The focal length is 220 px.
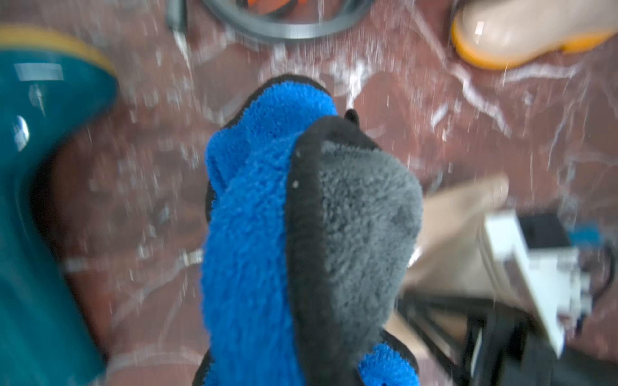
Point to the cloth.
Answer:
(260, 233)

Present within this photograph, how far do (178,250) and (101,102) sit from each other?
6.17 inches

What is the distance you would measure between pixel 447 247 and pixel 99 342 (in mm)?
391

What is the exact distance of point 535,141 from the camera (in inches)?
11.45

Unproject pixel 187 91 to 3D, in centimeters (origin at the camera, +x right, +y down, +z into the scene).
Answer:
(-14.4, -11.2, 25.8)

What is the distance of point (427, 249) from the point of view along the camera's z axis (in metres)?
0.259

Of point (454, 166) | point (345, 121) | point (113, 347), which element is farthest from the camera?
point (454, 166)

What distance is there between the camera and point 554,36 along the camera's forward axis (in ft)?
0.860

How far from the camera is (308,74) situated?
0.273 m

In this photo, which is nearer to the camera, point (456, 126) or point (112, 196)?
point (112, 196)

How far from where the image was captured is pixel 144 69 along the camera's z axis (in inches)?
10.11

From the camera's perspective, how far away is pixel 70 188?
234 millimetres

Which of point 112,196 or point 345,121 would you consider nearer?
point 345,121

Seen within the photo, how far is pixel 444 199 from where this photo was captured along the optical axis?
268 millimetres

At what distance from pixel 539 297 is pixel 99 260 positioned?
15.52 inches

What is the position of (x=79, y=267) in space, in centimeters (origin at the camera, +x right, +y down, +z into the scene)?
(-23.9, 7.4, 22.5)

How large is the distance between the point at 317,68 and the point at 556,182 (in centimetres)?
34.6

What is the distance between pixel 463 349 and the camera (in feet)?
0.572
